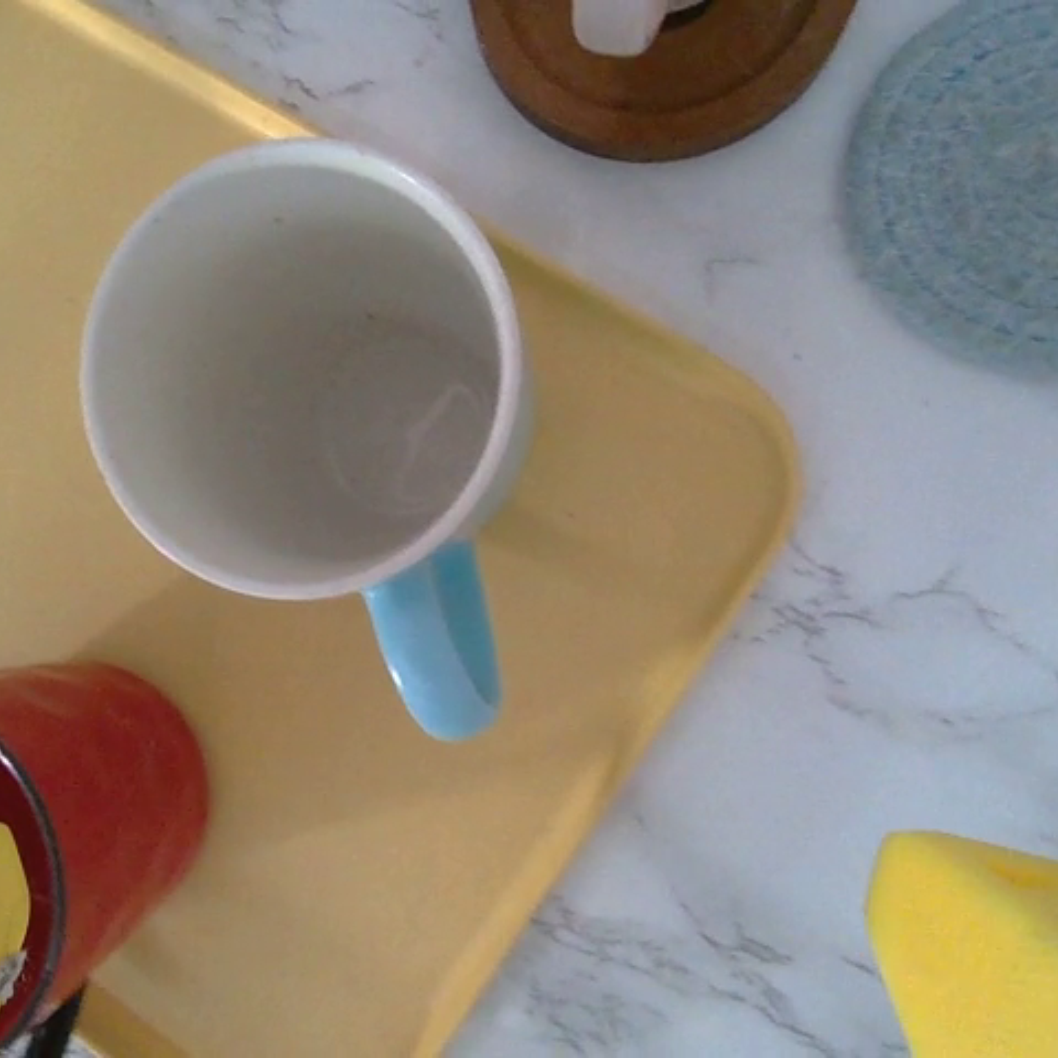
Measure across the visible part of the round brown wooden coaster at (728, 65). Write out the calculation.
Actual span ≈ 8.5 cm
Edge pixels: (497, 80), (810, 80)
Span in pixels = 810 - 497 = 313 px
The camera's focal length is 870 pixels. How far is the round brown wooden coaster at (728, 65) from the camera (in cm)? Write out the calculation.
Distance from the camera = focal length × actual span / span in pixels = 870 × 8.5 / 313 = 23.6 cm
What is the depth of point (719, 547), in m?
0.24
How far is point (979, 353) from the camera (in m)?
0.23
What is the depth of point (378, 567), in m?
0.15
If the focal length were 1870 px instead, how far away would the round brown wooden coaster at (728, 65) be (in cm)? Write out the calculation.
Distance from the camera = focal length × actual span / span in pixels = 1870 × 8.5 / 313 = 50.8 cm
